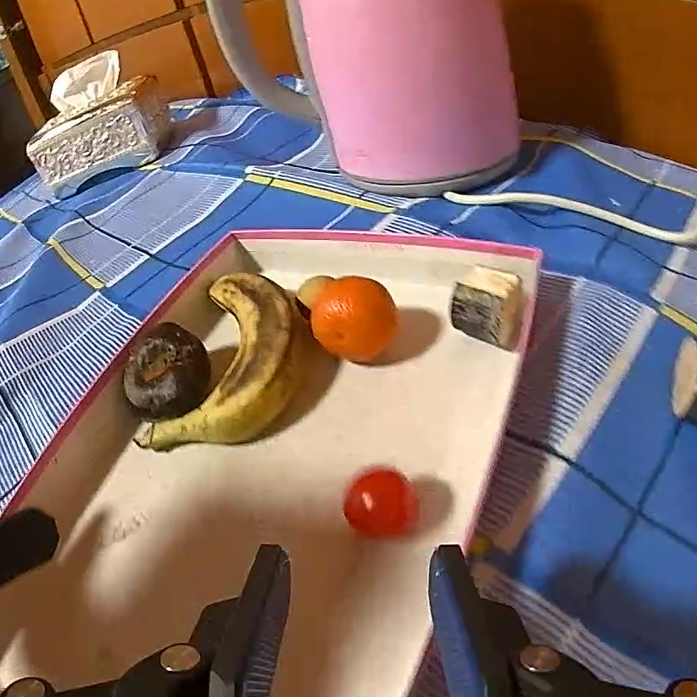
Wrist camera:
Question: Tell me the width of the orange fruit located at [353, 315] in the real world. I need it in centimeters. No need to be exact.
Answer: My estimate is 4 centimeters.

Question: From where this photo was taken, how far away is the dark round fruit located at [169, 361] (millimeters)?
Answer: 233 millimeters.

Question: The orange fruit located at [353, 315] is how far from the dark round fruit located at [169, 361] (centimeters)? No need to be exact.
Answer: I get 9 centimeters.

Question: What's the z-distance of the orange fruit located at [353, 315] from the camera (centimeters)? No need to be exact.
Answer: Around 22 centimeters.

